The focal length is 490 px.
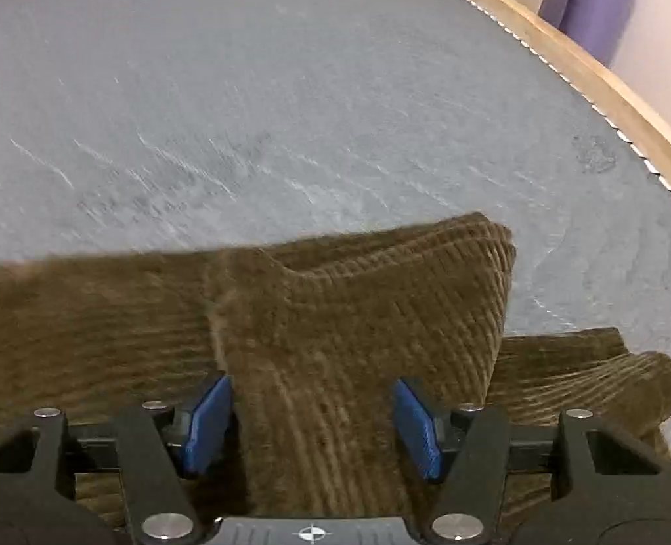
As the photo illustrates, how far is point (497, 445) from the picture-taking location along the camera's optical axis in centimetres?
8.1

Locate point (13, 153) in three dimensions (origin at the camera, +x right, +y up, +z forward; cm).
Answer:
(-23.9, 8.9, 30.1)

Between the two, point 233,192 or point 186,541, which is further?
point 233,192

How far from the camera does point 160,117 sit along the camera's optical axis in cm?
36.7

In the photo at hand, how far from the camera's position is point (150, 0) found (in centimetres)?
56.7

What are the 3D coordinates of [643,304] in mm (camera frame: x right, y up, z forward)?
(252, -26, 344)

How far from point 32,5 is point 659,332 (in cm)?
81.6

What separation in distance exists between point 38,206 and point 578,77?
728 mm

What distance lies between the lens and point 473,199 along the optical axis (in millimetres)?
382

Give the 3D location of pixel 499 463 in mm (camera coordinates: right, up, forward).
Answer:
(28, -32, 75)

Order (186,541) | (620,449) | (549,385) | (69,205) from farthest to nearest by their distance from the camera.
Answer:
(69,205), (549,385), (620,449), (186,541)

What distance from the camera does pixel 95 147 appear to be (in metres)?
0.324

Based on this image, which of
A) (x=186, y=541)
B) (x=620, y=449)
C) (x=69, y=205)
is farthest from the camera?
(x=69, y=205)

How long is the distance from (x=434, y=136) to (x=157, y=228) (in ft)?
0.900

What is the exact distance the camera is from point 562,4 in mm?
896

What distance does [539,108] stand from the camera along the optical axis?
56.5 centimetres

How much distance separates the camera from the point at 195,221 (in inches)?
11.63

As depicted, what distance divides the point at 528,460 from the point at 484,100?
0.530 meters

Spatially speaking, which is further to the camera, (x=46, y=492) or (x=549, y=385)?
(x=549, y=385)

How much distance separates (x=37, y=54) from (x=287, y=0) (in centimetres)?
38.5

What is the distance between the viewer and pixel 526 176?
43.3cm

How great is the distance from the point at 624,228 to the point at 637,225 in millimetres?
29
